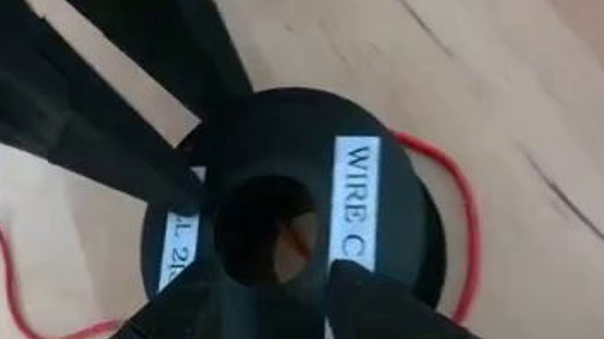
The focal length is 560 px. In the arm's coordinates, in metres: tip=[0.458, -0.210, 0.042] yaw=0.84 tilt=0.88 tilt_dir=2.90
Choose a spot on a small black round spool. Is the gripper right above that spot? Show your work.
Small black round spool: pixel (262, 148)
Spot straight below the gripper: (298, 289)
Offset right in the picture ≈ -0.007 m
Offset up in the picture ≈ 0.034 m
Picture right, in the arm's axes = (cos(yaw), sin(yaw)) = (cos(0.84), sin(0.84)) = (0.667, 0.745)
Picture up, in the arm's axes = (-sin(yaw), cos(yaw)) = (-0.745, 0.667)
Move = offset right × picture right + offset up × picture up = -0.007 × (0.667, 0.745) + 0.034 × (-0.745, 0.667) = (-0.030, 0.017) m
New position = tip + move = (0.458, -0.210) + (-0.030, 0.017) = (0.428, -0.193) m
Length of the move = √((-0.030)² + 0.017²) = 0.034 m
Lined up (within 0.02 m)? 0.034 ≥ 0.02, so no
